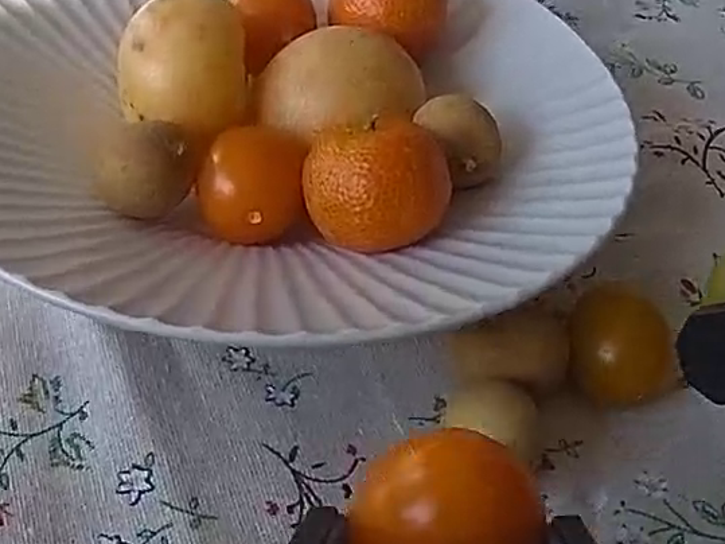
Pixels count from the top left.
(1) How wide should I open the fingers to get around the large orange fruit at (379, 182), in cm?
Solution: 3.6 centimetres
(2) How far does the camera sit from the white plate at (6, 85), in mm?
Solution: 261 millimetres
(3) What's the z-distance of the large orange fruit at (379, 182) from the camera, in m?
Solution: 0.240 metres
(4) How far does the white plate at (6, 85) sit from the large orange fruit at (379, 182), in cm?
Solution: 11.5 centimetres
